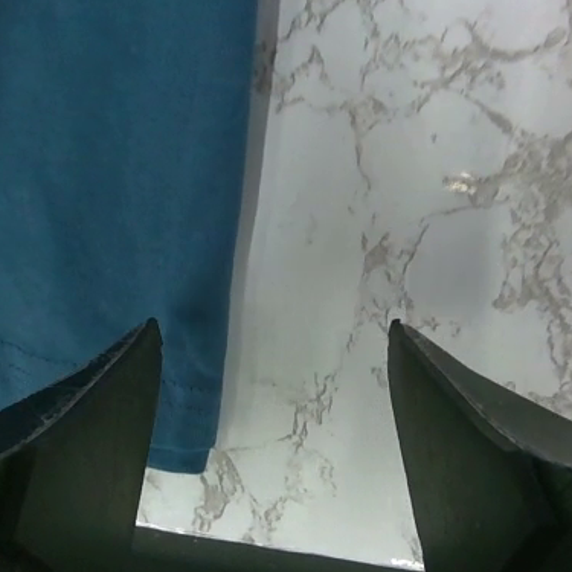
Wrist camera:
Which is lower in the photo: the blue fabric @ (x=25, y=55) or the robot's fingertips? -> the robot's fingertips
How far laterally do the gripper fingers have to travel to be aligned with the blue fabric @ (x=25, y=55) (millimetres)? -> 64 mm to the left
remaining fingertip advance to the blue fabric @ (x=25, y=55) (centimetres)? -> approx. 5.9 cm
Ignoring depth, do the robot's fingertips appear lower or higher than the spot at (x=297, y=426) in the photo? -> higher
